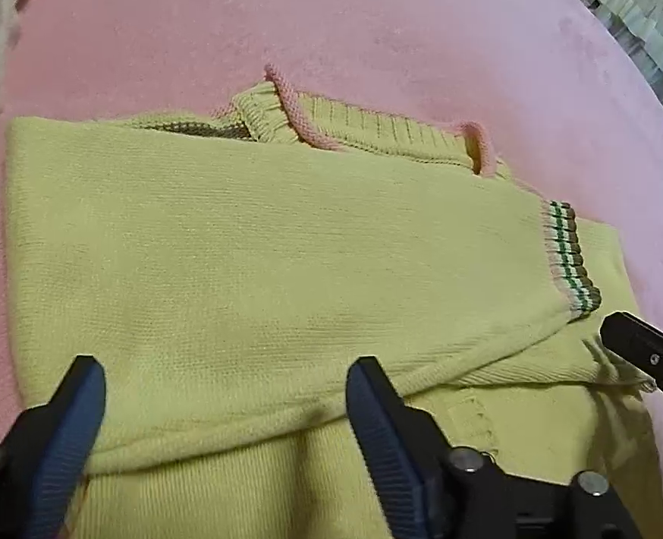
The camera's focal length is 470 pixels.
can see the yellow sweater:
Yes
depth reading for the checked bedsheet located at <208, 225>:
Not in view
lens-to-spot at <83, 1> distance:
216 mm
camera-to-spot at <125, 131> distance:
156 mm
